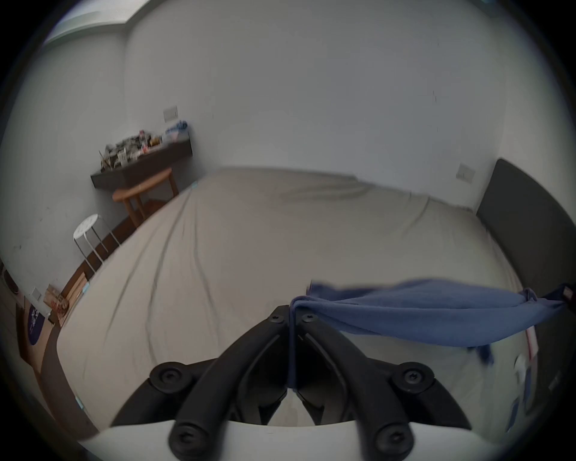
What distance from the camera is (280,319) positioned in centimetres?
9.0

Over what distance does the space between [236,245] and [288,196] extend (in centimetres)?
29.9

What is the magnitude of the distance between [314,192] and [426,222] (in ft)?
1.61

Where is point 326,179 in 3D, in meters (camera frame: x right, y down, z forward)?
(0.182, -0.251, 0.783)

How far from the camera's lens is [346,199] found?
2.132 ft

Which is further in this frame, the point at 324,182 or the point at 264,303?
the point at 324,182

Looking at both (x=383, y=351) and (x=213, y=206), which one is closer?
(x=383, y=351)

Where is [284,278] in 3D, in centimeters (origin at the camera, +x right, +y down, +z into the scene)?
(-1.0, 10.9, 38.8)

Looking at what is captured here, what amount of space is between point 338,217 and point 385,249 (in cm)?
19.2

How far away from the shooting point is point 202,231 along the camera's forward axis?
50.5 centimetres

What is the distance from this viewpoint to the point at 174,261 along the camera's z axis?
1.340 ft

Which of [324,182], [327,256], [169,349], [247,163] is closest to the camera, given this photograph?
[169,349]

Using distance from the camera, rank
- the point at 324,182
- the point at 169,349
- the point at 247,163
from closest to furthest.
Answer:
1. the point at 169,349
2. the point at 324,182
3. the point at 247,163

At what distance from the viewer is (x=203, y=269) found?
396 millimetres

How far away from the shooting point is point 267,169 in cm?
87.1

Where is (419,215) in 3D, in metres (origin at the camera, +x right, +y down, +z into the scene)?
(0.550, -0.066, 0.581)

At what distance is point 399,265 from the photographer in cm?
40.4

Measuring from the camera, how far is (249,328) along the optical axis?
0.29 metres

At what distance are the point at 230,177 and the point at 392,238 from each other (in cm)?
76.0

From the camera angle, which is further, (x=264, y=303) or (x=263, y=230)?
(x=263, y=230)

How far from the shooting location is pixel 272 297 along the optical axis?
13.77 inches

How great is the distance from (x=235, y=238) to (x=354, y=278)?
342 millimetres

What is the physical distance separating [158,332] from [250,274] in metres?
0.26
